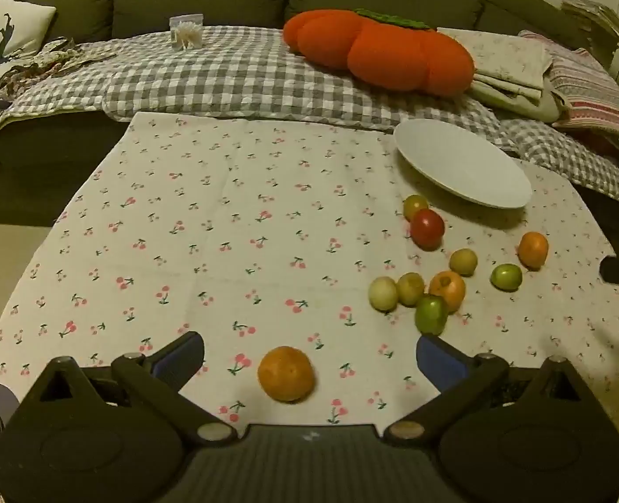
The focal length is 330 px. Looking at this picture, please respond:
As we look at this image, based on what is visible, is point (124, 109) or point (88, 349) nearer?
point (88, 349)

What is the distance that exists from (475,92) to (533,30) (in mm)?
569

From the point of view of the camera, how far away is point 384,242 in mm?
320

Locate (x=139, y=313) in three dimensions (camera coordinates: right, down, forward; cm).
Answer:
(-13.7, 4.9, 23.6)

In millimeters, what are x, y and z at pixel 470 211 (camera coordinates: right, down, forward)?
(203, -52, 378)

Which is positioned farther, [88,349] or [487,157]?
[487,157]

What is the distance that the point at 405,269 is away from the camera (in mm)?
301

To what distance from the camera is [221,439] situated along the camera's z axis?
5.7cm

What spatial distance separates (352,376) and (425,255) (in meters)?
0.154

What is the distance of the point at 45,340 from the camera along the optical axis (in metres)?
0.200

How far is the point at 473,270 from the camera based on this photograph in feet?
0.988

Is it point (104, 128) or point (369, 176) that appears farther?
point (104, 128)

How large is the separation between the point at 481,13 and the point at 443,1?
0.143 m

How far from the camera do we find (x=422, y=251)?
322 millimetres

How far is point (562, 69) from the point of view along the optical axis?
21.15 inches

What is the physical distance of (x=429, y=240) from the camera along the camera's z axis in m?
0.313

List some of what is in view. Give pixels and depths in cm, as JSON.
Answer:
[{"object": "checked blanket", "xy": [227, 73], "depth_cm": 45.0}, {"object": "cherry-print tablecloth", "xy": [227, 227], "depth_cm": 31.1}, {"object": "red fruit", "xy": [427, 228], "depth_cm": 31.1}, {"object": "orange fruit", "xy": [286, 379], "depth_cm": 19.5}, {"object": "empty white plate", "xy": [464, 163], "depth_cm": 45.0}, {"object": "orange pumpkin cushion", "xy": [381, 49], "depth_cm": 41.7}]

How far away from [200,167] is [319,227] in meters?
0.168
